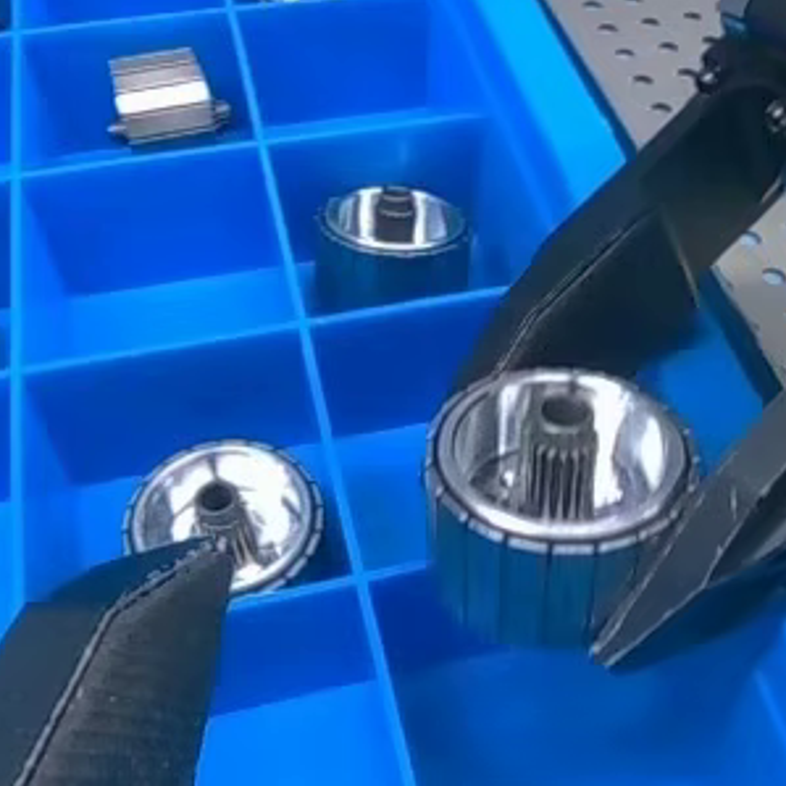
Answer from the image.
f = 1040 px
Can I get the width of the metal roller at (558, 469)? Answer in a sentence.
In reality, the metal roller at (558, 469) is 3.4 centimetres wide.
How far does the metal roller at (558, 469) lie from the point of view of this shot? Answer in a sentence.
From where the picture was taken, the metal roller at (558, 469) is about 13.8 centimetres away.
